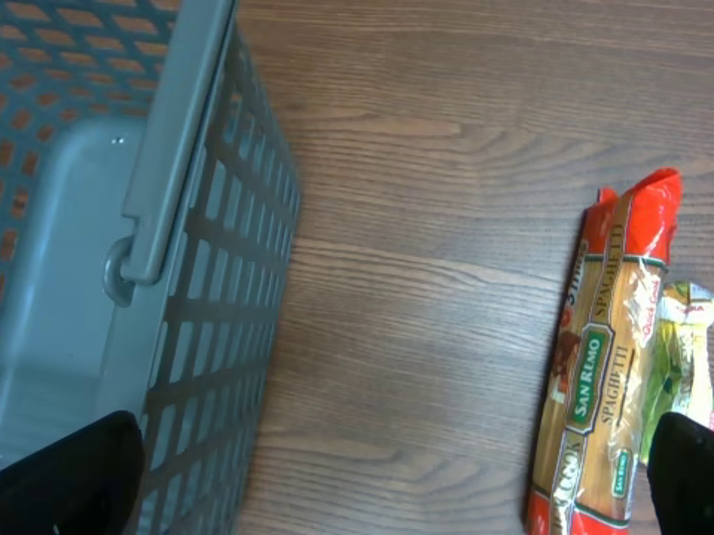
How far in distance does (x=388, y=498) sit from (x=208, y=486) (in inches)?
6.41

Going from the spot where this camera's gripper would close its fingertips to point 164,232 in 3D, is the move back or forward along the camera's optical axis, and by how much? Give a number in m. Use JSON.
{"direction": "forward", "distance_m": 0.071}

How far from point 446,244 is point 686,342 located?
19.2 cm

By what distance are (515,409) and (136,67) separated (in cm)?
39.3

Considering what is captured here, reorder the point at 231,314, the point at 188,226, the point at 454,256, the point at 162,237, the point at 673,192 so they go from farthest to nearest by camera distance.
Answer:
the point at 454,256, the point at 673,192, the point at 231,314, the point at 188,226, the point at 162,237

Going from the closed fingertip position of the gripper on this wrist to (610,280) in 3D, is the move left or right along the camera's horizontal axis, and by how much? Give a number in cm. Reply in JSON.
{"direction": "right", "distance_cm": 17.9}

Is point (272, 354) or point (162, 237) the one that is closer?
point (162, 237)

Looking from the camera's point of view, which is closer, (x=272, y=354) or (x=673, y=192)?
(x=673, y=192)

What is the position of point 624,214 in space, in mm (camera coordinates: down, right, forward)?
(-38, 193, 336)

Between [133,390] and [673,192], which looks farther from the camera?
[673,192]

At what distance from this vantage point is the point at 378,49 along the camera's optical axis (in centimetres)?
44.5

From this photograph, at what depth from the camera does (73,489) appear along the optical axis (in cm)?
6.6

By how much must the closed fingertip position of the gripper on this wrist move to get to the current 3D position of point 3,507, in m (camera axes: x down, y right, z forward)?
(-0.004, -0.049, -0.033)

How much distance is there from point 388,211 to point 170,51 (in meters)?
0.265

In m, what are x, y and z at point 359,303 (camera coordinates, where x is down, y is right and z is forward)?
(0.031, 0.003, 0.416)

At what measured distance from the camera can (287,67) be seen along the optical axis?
45.5 cm

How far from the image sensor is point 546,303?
0.392 meters

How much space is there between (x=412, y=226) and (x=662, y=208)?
19.0 cm

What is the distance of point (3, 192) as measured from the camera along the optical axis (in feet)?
1.371

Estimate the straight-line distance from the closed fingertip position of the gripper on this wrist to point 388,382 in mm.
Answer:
316

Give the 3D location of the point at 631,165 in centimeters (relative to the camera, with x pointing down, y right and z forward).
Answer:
(-8.7, 23.4, 39.6)

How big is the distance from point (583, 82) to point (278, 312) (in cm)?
33.3

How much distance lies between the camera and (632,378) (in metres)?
0.320

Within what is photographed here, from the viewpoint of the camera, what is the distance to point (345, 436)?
403mm

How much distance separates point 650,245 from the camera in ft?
1.048

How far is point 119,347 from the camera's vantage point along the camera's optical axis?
0.552 ft

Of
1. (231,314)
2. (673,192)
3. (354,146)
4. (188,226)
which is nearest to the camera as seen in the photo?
(188,226)
